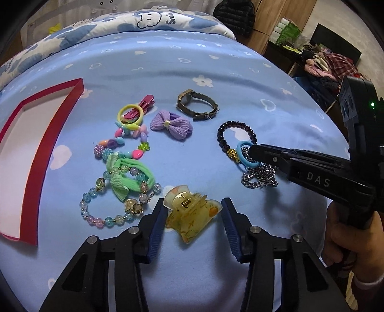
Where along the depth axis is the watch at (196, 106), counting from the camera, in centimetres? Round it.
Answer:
Somewhere near 18 cm.
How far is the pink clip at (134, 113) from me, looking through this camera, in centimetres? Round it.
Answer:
Its depth is about 15 cm.
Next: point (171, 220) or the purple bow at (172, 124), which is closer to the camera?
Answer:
Point (171, 220) is closer to the camera.
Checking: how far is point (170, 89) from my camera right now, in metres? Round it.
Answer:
0.19 m or so.
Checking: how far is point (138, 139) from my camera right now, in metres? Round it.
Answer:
It's about 0.14 m away.
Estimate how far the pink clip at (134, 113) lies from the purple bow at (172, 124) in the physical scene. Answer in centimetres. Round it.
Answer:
Close to 5 cm.
